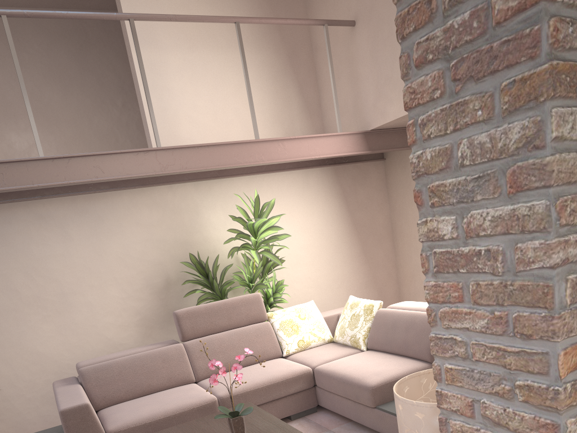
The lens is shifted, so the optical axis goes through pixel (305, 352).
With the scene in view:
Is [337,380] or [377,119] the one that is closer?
[337,380]

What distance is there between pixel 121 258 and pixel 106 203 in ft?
1.65

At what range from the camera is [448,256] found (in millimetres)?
1252

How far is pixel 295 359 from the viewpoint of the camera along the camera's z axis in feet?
14.1

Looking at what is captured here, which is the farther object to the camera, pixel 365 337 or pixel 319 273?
pixel 319 273

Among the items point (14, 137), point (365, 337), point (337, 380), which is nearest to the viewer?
point (337, 380)

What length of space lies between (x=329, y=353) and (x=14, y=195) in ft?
9.67

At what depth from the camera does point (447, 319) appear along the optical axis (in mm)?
1310

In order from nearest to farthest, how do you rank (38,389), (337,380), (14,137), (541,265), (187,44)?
(541,265)
(337,380)
(38,389)
(187,44)
(14,137)

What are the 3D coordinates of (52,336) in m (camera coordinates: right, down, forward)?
(-2.26, -0.15, 4.57)

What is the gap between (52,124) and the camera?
19.4ft

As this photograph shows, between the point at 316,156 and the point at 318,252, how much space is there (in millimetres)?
1198

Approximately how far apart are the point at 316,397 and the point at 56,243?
2664mm

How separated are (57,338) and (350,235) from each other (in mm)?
3276

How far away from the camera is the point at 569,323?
105 cm

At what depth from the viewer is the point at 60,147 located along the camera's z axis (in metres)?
5.98

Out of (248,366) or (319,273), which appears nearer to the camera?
(248,366)

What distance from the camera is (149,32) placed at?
185 inches

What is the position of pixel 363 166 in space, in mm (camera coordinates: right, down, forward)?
(663, -2139, 5844)

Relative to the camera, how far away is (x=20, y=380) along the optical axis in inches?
177

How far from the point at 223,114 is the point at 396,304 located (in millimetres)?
2696

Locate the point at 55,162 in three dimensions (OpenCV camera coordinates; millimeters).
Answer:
(-1855, -1410, 3785)

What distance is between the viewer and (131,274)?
15.8 feet
